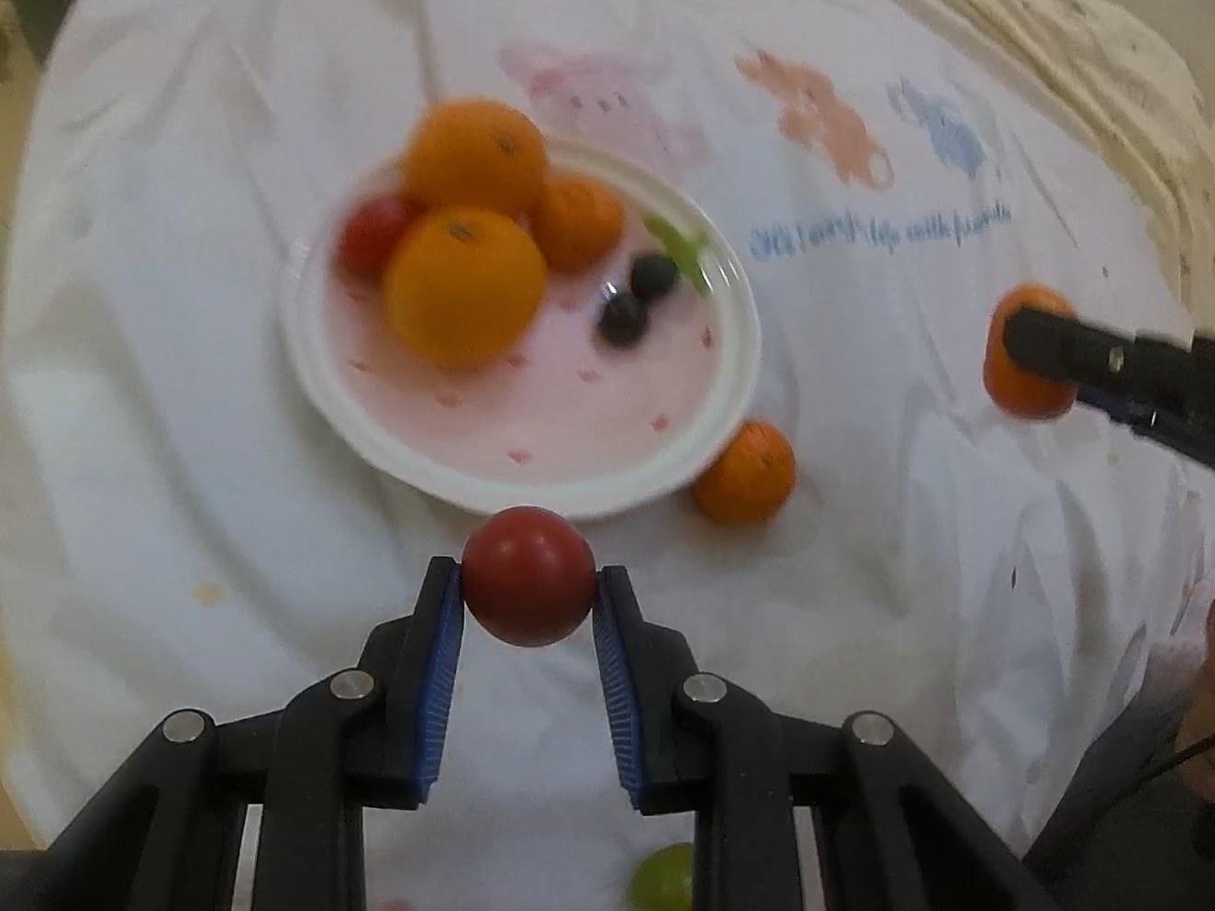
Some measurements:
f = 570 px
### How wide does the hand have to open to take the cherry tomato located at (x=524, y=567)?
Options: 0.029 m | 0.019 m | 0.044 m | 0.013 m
0.029 m

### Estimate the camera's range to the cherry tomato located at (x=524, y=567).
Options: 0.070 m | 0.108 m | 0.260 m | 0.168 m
0.108 m

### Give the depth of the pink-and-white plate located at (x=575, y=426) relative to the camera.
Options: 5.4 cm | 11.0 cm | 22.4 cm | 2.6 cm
22.4 cm

